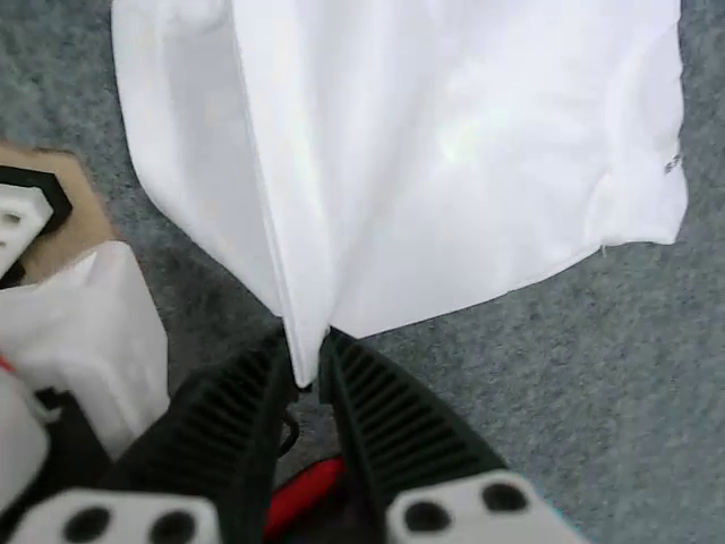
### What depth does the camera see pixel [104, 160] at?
~176 mm.

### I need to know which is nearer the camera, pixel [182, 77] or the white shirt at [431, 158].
Pixel [182, 77].

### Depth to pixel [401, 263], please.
~210 mm.

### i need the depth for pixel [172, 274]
~195 mm.

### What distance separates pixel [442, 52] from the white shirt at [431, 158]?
~38 mm.

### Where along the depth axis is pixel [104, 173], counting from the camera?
~177 mm.

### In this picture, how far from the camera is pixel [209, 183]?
~182 mm.

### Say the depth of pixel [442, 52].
~191 mm.

